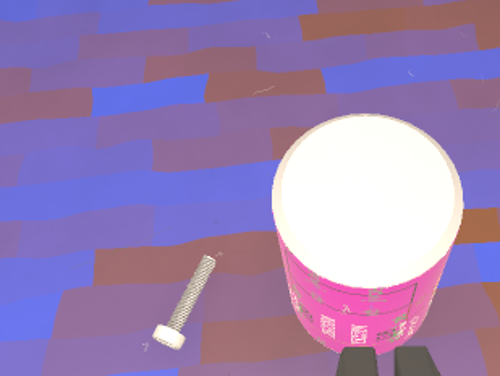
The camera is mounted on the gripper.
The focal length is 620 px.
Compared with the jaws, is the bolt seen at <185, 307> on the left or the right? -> left
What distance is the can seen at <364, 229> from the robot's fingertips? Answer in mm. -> 95 millimeters
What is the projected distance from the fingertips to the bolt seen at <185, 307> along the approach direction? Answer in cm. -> 16.9 centimeters
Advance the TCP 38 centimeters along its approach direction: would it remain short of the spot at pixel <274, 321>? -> nope
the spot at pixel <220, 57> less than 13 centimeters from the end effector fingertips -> nope
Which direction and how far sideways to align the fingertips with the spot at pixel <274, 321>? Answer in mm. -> left 41 millimeters
